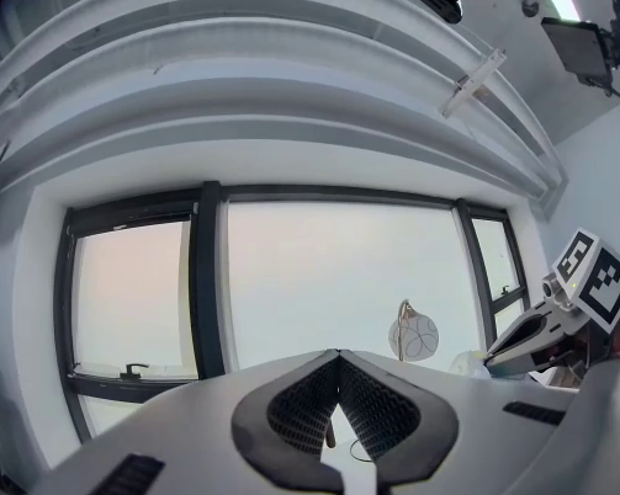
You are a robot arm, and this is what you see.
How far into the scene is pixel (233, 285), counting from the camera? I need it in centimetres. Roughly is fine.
78 cm

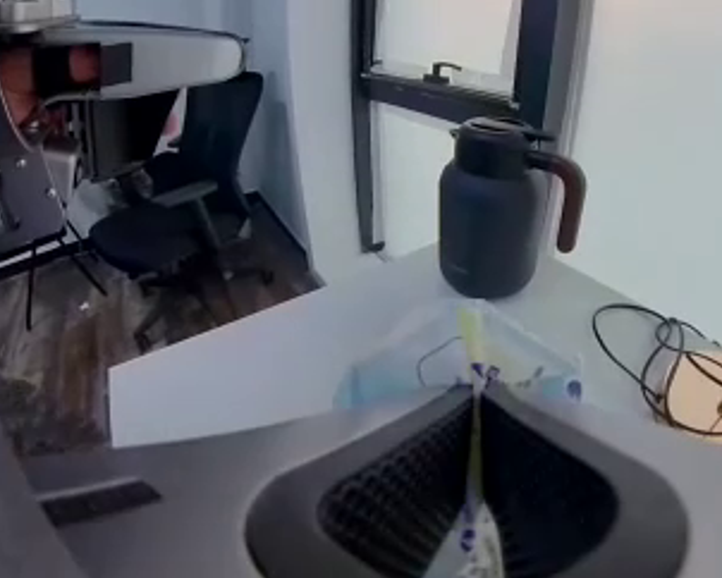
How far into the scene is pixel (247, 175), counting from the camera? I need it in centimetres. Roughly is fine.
250 cm

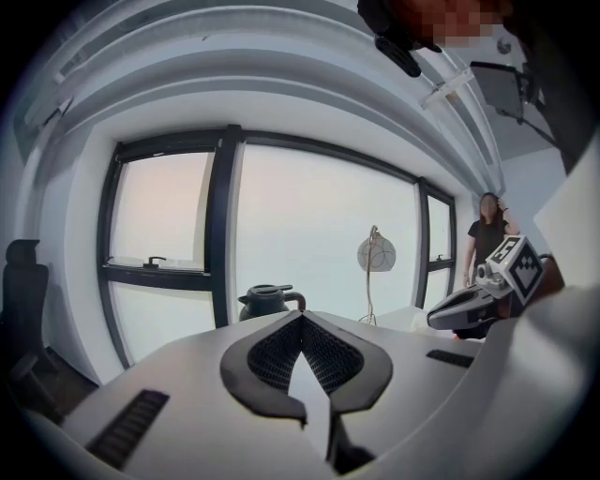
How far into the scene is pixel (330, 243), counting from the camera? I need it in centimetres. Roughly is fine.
88 cm

